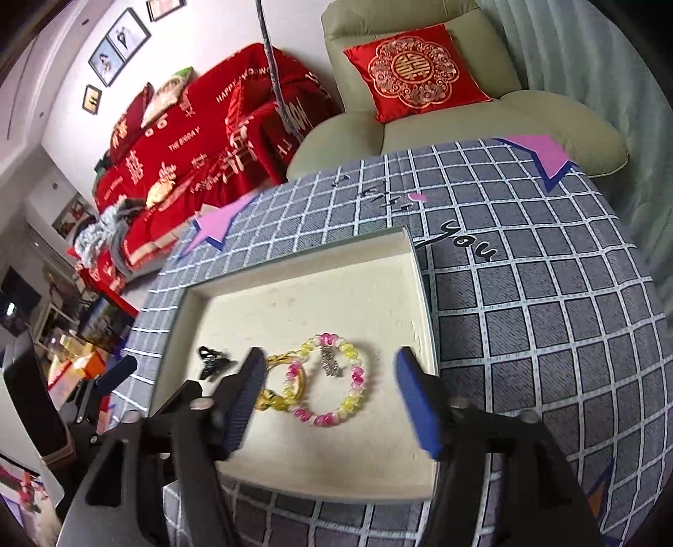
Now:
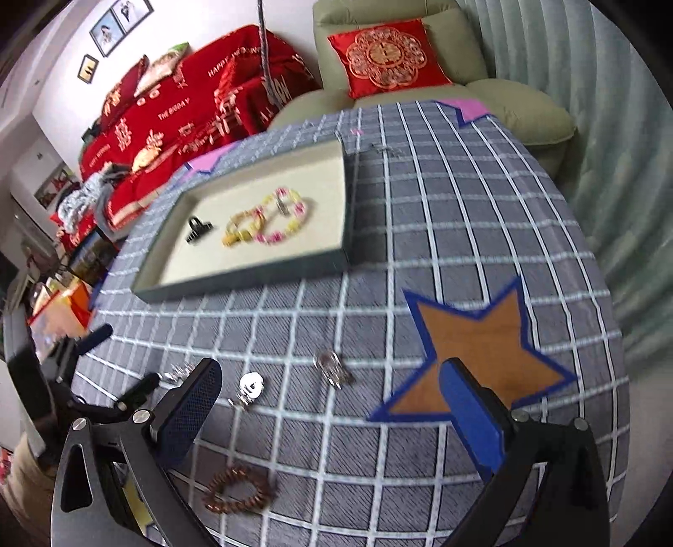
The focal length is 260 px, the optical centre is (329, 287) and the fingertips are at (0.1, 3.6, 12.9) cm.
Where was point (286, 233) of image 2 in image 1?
[341, 415]
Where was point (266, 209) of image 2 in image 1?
[305, 361]
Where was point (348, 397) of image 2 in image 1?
out of view
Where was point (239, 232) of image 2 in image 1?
[271, 397]
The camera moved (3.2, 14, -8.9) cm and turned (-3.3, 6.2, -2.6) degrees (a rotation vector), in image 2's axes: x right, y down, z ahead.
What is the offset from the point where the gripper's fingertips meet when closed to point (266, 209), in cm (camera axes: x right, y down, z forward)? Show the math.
Match in image 1: (305, 361)
Lens distortion: small
With the camera's turn undone = (305, 361) rotated by (3.3, -6.2, 2.6) degrees = (274, 344)
Disparity in y = 344 - 209 = 135 px
Pixels from centre = 344 - 287 = 57 px
Depth = (focal length · move down - pixels from centre · move ahead) / disparity = (260 · 14 - 57 · (-8.9)) / 135 = (3640 - (-507.3)) / 135 = 4147.3 / 135 = 30.7 cm
Right of the camera ≈ -7.9 cm
Down from the camera ≈ -9.7 cm
From the fingertips = (right, down, depth) - fingertips = (-7.9, -9.7, 30.7) - (0.1, 3.6, 12.9) = (-8.0, -13.3, 17.8) cm
Would closing now pinch that exact spot? no
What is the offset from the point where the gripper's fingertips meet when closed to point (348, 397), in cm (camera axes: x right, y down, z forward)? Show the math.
Match in image 1: out of view, so can't triangulate
Depth ≈ 17.1 cm
Right of the camera ≈ 1.3 cm
Down from the camera ≈ 7.7 cm
From the fingertips = (right, down, depth) - fingertips = (1.3, 7.7, 17.1) - (0.1, 3.6, 12.9) = (1.2, 4.1, 4.2) cm
Would closing now pinch that exact spot? no
